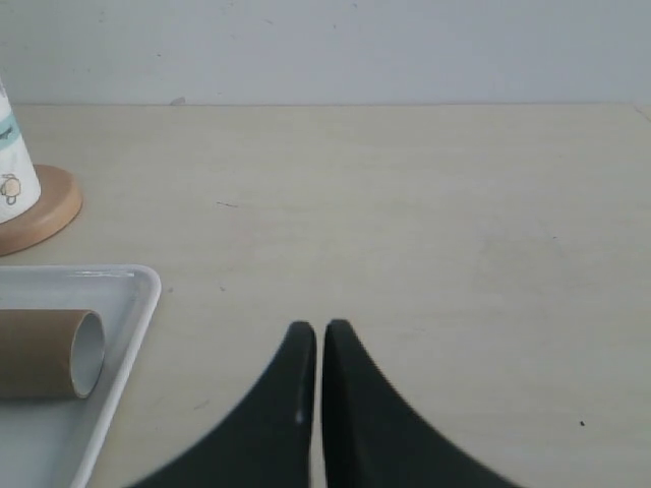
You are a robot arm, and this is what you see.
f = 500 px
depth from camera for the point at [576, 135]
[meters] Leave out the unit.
0.585
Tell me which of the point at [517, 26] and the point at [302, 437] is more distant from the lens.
point at [517, 26]
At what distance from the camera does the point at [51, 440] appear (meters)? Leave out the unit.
0.289
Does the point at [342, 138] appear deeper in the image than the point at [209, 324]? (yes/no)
yes
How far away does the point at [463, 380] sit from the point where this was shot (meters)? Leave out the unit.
0.316
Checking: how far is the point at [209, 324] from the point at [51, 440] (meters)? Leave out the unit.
0.114
